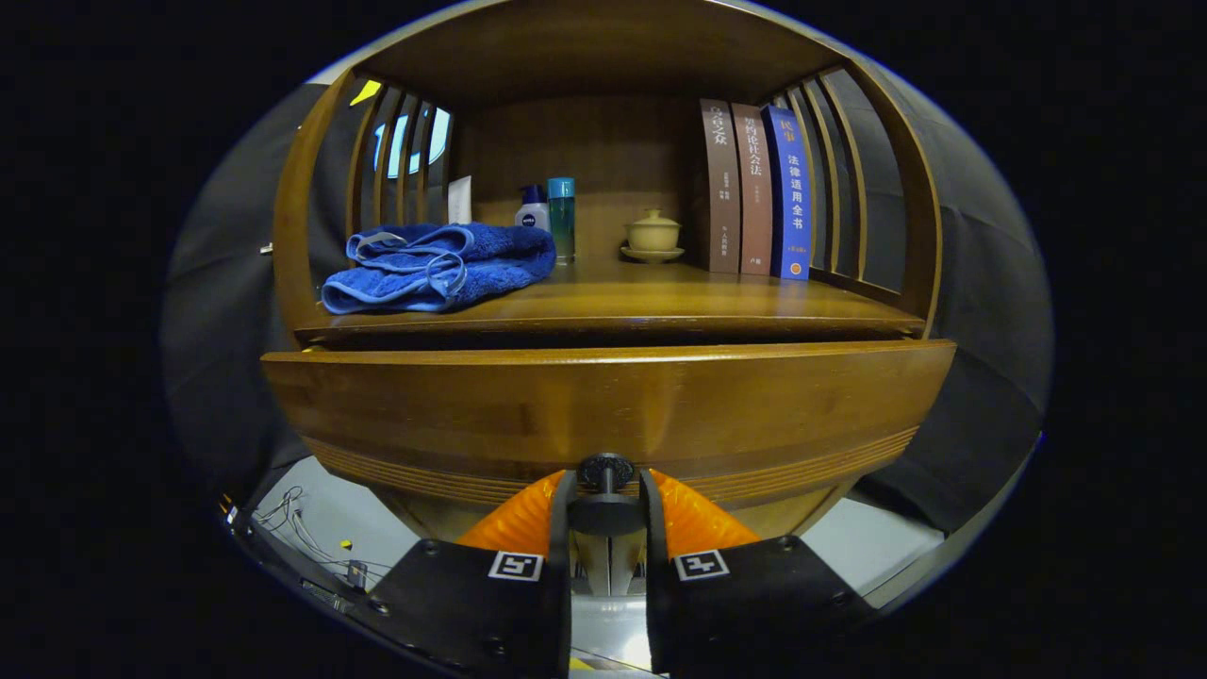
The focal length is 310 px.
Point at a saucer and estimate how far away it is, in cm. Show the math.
Position in the image: (653, 256)
Edges: (624, 254), (681, 255)
Apparent size = sqrt((681 - 624)^2 + (255 - 254)^2) = 57 px
Real size ≈ 7.5 cm
Depth = focal length * real size / apparent size = 310 * 7.5 / 57 = 40.8 cm
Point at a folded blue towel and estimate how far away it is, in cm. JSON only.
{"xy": [438, 267], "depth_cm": 18.8}
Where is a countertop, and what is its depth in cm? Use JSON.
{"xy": [660, 302], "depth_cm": 18.2}
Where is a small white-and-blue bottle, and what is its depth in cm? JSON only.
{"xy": [532, 209], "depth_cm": 38.2}
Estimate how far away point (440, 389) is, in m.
0.123
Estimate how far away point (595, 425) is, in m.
0.131
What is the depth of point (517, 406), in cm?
12.7
